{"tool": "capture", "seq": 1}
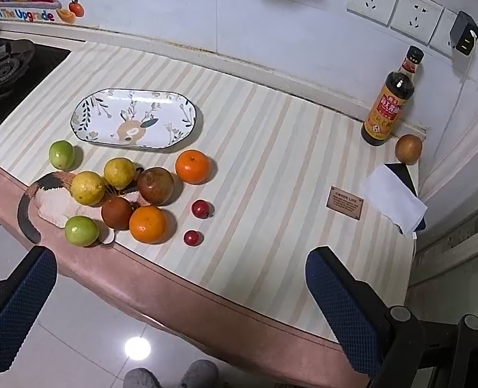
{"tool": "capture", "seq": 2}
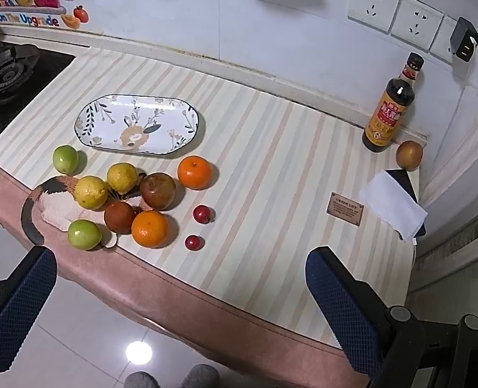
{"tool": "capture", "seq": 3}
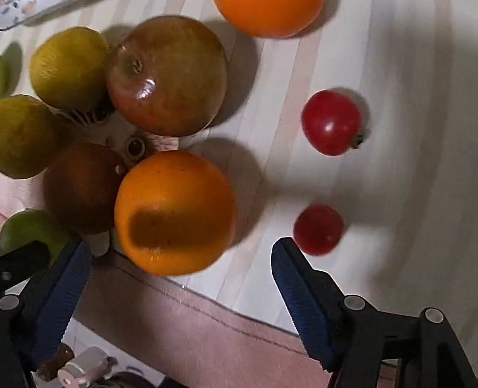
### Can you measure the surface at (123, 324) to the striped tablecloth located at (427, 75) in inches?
Estimated: 10.1 in.

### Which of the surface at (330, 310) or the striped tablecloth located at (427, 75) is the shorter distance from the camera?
Looks like the surface at (330, 310).

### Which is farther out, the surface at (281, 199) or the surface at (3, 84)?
It would be the surface at (3, 84).

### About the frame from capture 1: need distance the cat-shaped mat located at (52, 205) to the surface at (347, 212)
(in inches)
About 22.0 in, straight-line.

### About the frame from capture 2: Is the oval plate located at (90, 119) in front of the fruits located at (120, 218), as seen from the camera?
No.

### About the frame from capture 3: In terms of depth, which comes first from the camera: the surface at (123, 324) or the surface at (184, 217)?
The closer one is the surface at (184, 217).

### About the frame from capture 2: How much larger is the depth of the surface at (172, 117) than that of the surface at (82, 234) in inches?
6.8 in more distance.

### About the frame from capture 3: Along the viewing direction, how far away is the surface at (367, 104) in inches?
I'd estimate 5.9 in.

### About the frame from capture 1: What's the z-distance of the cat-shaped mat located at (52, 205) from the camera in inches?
19.5 in from the camera.

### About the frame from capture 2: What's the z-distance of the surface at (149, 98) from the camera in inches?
Estimated at 24.5 in.

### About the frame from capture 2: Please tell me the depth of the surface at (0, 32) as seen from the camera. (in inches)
Roughly 31.7 in from the viewpoint.

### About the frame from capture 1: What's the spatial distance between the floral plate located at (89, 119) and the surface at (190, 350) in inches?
I get 36.9 in.

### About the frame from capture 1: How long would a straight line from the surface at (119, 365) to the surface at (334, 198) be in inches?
Close to 40.4 in.

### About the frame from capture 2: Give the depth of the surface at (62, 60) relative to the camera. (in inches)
It's about 28.1 in away.

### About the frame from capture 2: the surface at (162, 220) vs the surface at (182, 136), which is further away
My answer is the surface at (182, 136).

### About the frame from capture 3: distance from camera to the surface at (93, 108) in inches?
Looks like 7.0 in.

